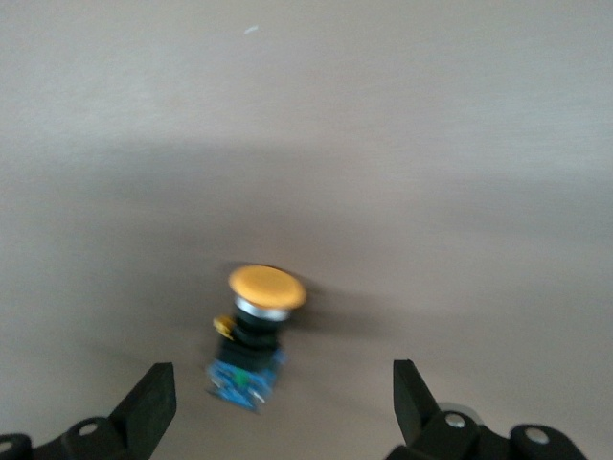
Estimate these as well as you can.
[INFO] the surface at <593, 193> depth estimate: 19.0 cm
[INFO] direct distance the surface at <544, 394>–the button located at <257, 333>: 17.3 cm
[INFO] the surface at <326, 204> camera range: 20.7 cm
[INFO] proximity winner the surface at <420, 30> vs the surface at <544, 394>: the surface at <420, 30>
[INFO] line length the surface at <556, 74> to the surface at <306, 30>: 12.5 cm
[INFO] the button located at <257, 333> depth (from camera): 20.7 cm
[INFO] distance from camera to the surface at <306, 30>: 18.7 cm
